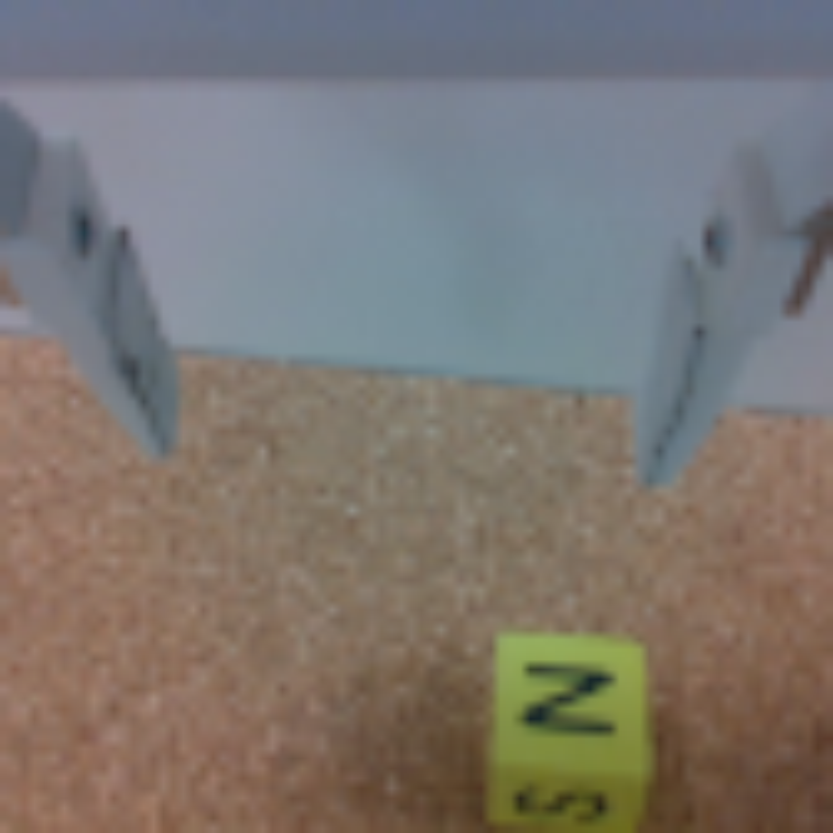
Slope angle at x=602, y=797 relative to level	87°
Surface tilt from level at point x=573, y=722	4°
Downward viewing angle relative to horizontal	47°
